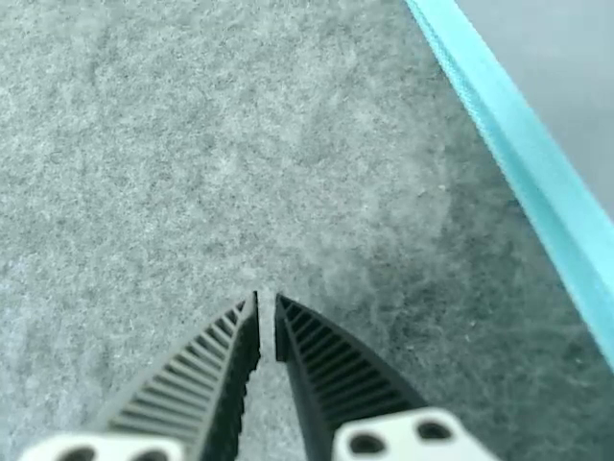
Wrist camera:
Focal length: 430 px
Measured from the camera, the spot at (30, 184) is 21.1 cm away.
The distance from the camera to the spot at (537, 390) is 13.3 cm.
The camera is separated from the spot at (219, 211) by 17.9 cm.
Comparing how far the spot at (325, 387) and the spot at (245, 316) are from the camera, the farther is the spot at (245, 316).
